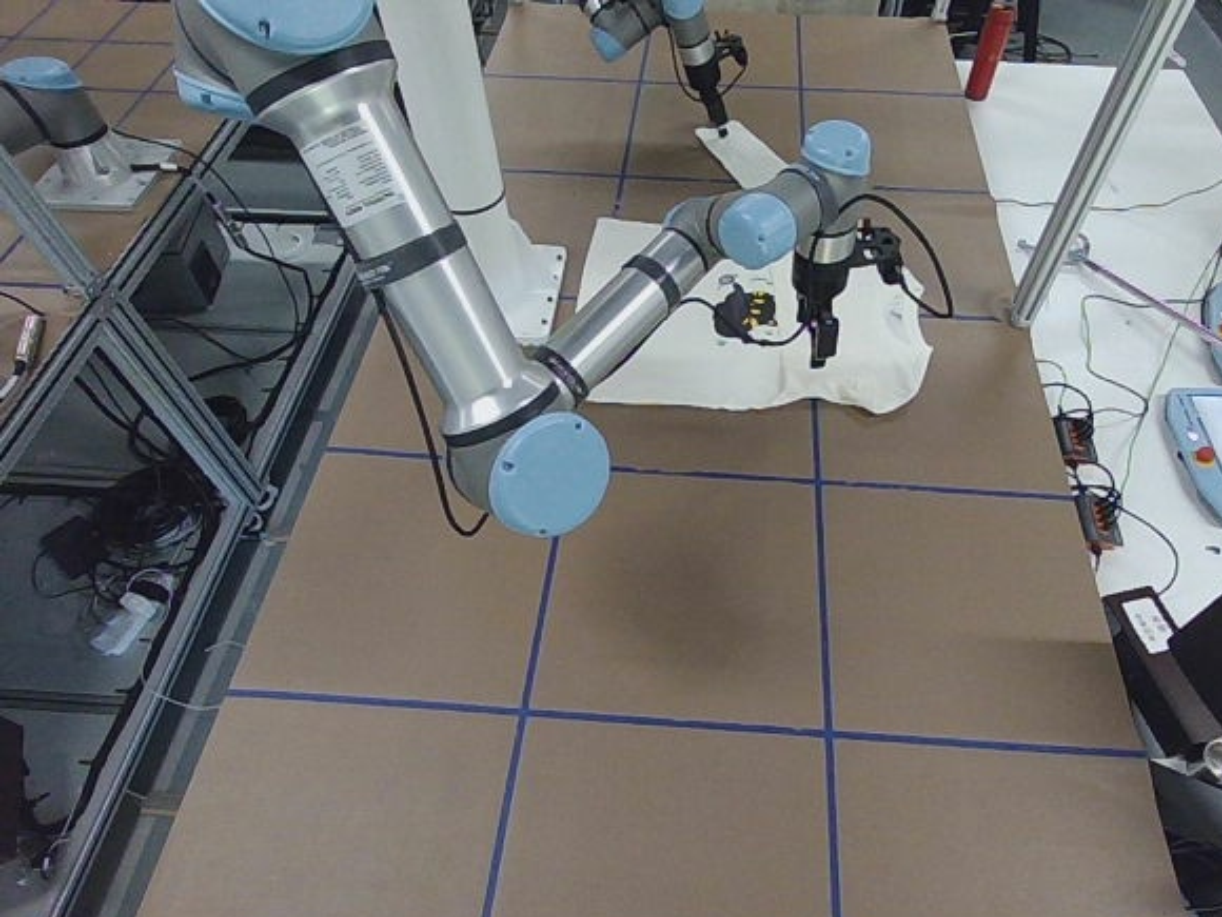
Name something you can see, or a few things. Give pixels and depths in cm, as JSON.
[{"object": "black box under rack", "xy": [184, 279], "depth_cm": 240.7}, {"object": "reacher grabber stick", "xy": [1081, 254], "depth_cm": 169.6}, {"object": "grey aluminium frame post", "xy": [1090, 182], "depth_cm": 118.4}, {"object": "red cylinder bottle", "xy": [997, 32], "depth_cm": 196.3}]
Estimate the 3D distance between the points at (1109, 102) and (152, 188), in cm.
185.4
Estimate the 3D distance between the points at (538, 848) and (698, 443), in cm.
64.6
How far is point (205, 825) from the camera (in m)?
0.937
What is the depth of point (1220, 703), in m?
0.959
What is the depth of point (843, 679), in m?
1.043
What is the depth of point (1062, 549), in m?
1.163
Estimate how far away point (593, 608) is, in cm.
110.4
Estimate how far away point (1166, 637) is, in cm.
110.3
